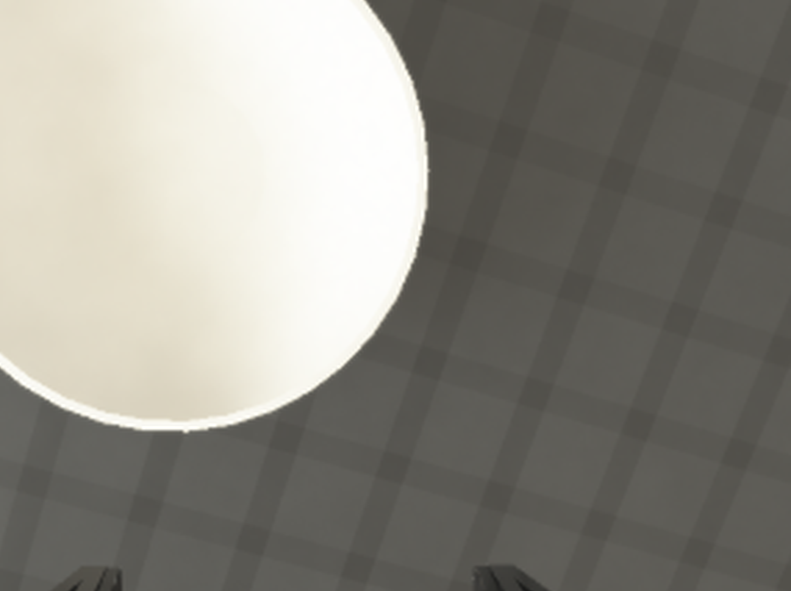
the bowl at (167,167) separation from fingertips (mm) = 210
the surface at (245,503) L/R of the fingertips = left
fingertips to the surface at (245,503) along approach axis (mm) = 206
